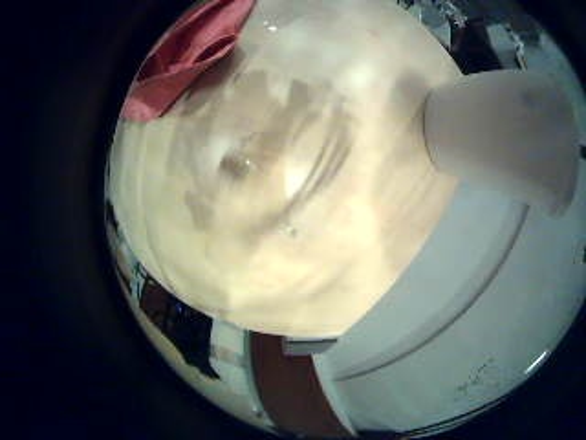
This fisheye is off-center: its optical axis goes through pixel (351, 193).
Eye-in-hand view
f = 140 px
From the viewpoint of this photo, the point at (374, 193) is 18.5 centimetres away.
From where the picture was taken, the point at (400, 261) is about 25.8 centimetres away.
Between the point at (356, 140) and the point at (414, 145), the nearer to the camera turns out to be the point at (356, 140).
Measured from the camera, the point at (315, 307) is 22.4 centimetres away.
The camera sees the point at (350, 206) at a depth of 17.8 centimetres.
